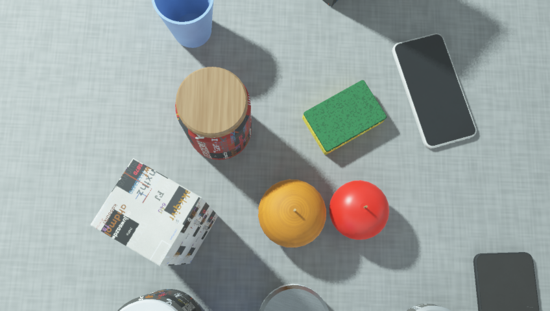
What is the depth value of the jar at [215, 112], in cm?
The jar at [215, 112] is at a depth of 54.7 centimetres.
Can you tell how far the sponge at [344, 116] is from the camera, in cm?
The range from the camera to the sponge at [344, 116] is 66.0 centimetres.
What's the as-the-crow-flies distance from the surface at [480, 238] to the box at [155, 216], in cm?
The distance of the surface at [480, 238] from the box at [155, 216] is about 42.6 centimetres.
Find the real distance, not the image one, between the jar at [215, 112] and the surface at [319, 293]. I need it in cm.
Measured point to point, the jar at [215, 112] and the surface at [319, 293] are 26.3 centimetres apart.
Is it the box at [155, 216] or the surface at [294, 196] that's closer to the camera?
Of the surface at [294, 196] and the box at [155, 216], the one nearer the lens is the box at [155, 216].
How much distance separates the camera from the cup at [184, 13], in cm?
The cup at [184, 13] lies at roughly 69.8 centimetres from the camera.
Please tell me the depth of the surface at [167, 251] as seen from the camera. I need it in cm.
The surface at [167, 251] sits 44.5 centimetres from the camera.
What's the as-the-crow-flies distance from the cup at [184, 13] to the sponge at [344, 116], in cm?
The real-world distance between the cup at [184, 13] and the sponge at [344, 116] is approximately 25.6 centimetres.
